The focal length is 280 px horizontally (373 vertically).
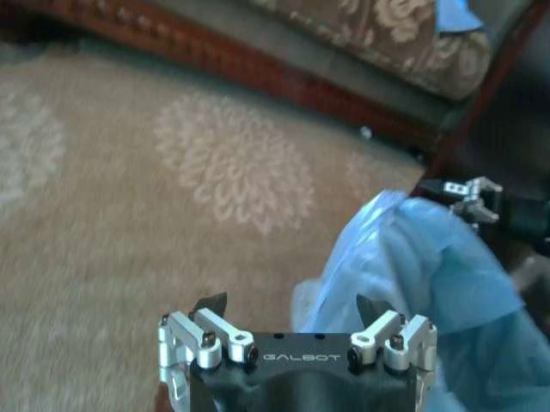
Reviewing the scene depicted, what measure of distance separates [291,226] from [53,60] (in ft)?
2.062

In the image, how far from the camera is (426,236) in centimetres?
33.2

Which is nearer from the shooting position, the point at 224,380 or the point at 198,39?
the point at 224,380

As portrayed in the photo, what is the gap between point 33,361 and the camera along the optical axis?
0.325m

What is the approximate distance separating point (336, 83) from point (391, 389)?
93.9 cm

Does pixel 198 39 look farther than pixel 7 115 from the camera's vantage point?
Yes

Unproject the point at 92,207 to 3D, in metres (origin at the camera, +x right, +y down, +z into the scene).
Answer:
(-0.316, -0.002, 0.470)

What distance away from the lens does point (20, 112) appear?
51.7 centimetres

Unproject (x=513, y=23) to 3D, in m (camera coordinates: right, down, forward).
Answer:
(0.924, -0.549, 1.099)

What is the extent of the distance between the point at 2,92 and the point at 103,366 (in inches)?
18.46

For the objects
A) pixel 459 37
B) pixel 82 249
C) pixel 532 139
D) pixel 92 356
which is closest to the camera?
pixel 92 356

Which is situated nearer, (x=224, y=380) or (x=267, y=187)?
(x=224, y=380)

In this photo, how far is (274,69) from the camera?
84.1 cm

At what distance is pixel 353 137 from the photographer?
1.189 m

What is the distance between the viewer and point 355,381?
111 mm

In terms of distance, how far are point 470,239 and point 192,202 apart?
0.478 metres

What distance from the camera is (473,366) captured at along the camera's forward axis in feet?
1.050

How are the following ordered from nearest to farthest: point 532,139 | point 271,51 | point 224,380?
point 224,380
point 532,139
point 271,51

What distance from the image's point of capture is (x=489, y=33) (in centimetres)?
110.0

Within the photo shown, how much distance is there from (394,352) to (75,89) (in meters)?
0.751

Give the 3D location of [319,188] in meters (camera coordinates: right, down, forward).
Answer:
(0.119, -0.046, 0.835)

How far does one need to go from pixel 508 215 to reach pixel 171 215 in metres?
0.553

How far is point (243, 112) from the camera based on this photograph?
908 mm
